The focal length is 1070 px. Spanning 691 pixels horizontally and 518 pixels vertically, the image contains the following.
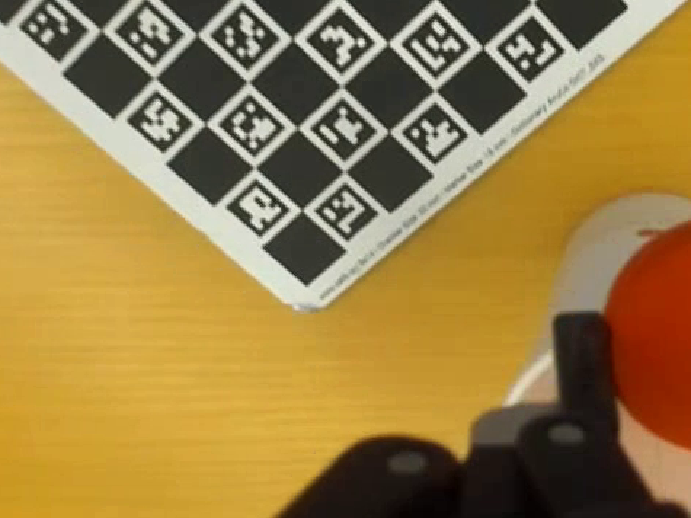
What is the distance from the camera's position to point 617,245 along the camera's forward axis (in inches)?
11.56

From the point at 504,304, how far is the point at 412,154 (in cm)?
6.3

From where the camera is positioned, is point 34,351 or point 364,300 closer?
point 364,300

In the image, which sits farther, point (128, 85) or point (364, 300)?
point (364, 300)

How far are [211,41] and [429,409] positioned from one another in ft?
0.489

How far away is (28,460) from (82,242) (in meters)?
0.098

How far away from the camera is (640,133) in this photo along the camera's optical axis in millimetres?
325

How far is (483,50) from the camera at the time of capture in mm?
316

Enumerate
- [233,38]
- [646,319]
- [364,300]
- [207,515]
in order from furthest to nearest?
[207,515], [364,300], [233,38], [646,319]

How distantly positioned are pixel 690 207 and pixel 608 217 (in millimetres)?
26

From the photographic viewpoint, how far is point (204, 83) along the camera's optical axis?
1.101 ft

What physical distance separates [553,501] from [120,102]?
0.260 m

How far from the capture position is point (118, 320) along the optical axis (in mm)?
394

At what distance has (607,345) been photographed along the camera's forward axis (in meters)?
0.152

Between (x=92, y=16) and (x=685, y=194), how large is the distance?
0.189m

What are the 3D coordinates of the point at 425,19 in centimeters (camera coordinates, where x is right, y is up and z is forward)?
(2.4, 7.1, 31.4)

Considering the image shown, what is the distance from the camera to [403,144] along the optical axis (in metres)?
0.334

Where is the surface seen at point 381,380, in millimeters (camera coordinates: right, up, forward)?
(14, -43, 383)

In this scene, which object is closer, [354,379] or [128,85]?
[128,85]

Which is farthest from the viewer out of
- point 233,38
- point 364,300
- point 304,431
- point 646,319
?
point 304,431

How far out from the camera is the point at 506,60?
12.43 inches

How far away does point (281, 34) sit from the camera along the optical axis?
32.4cm

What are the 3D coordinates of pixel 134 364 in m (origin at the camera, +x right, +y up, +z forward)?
(-0.073, -0.038, 0.400)
